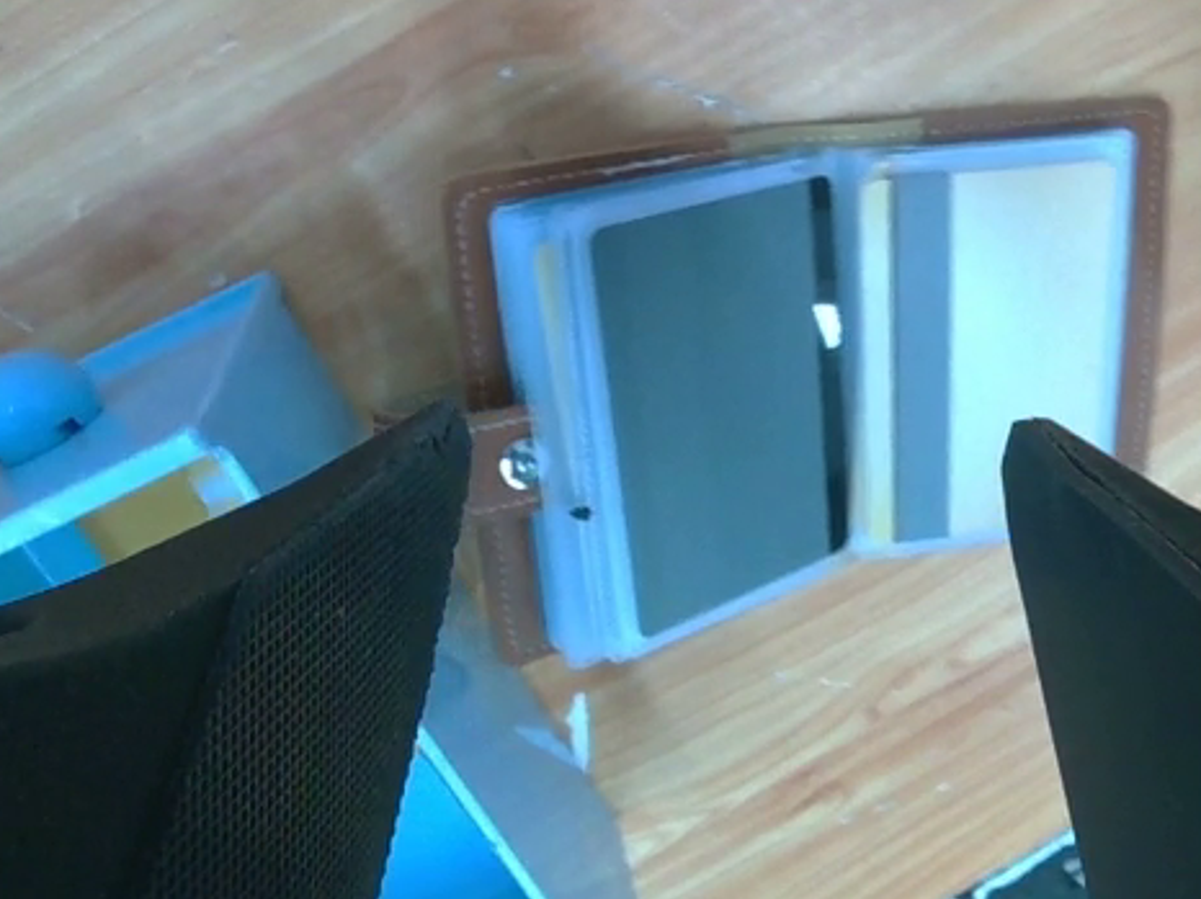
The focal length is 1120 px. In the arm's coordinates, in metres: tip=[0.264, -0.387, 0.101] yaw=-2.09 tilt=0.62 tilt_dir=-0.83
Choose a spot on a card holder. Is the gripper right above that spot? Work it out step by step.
Card holder: pixel (782, 310)
Spot straight below the gripper: (672, 311)
Offset right in the picture ≈ 0.023 m
Offset up in the picture ≈ -0.003 m
Picture right, in the arm's axes = (cos(yaw), sin(yaw)) = (cos(-2.09), sin(-2.09)) = (-0.496, -0.868)
Picture up, in the arm's axes = (-sin(yaw), cos(yaw)) = (0.868, -0.496)
Move = offset right · picture right + offset up · picture up = 0.023 · (-0.496, -0.868) + (-0.003) · (0.868, -0.496) = (-0.014, -0.018) m
New position = tip + move = (0.264, -0.387) + (-0.014, -0.018) = (0.250, -0.405) m
Length of the move = √((-0.014)² + (-0.018)²) = 0.023 m
Lined up (within 0.02 m)? 0.023 ≥ 0.02, so no
